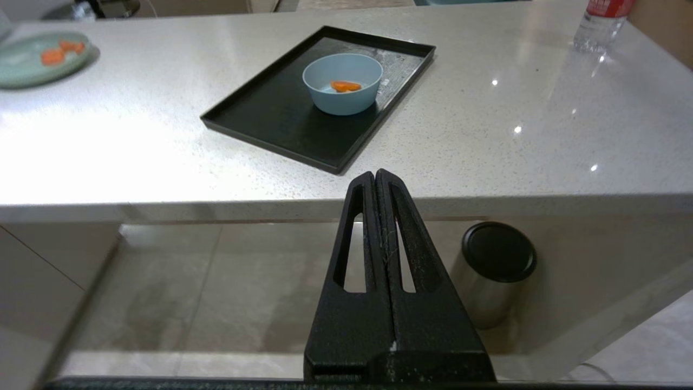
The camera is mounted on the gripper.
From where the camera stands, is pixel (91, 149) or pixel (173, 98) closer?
pixel (91, 149)
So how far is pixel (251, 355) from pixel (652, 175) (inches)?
around 43.8 inches
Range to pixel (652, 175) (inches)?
around 17.0 inches
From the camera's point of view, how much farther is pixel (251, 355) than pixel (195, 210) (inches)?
around 27.1 inches
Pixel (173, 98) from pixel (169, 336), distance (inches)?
around 36.1 inches
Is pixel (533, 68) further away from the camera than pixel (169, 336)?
no
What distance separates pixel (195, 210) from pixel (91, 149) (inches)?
around 8.2 inches
